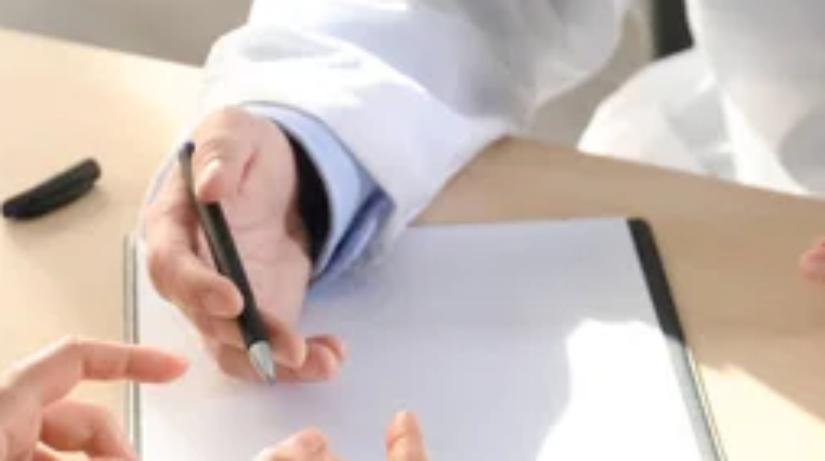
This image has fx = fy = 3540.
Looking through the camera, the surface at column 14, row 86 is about 1.59 m away.
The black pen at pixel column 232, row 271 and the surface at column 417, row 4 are 0.24 m apart.
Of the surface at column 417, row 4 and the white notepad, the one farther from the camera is the surface at column 417, row 4.
